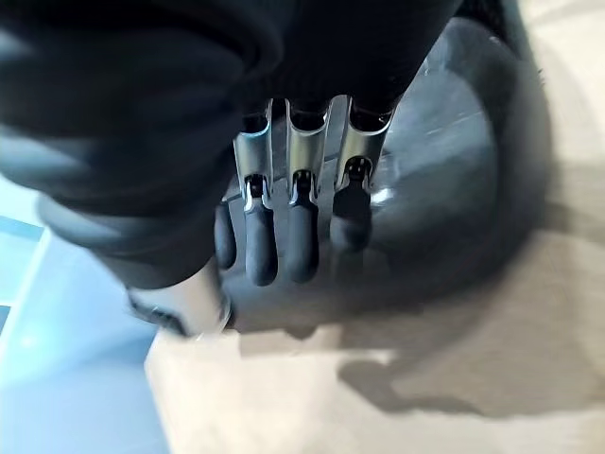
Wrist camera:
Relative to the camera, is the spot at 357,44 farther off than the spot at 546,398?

no

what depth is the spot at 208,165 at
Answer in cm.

6.4 cm

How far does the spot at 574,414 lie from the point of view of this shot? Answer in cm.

10.1 cm

